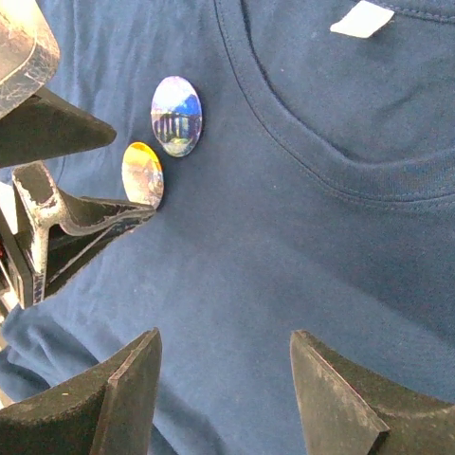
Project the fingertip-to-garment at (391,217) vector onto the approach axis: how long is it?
Approx. 3.9 centimetres.
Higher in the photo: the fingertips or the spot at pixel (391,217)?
The spot at pixel (391,217) is higher in the photo.
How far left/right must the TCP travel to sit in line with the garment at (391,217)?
Just about 6.5 centimetres right.
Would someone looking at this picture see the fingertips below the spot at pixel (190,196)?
Yes.
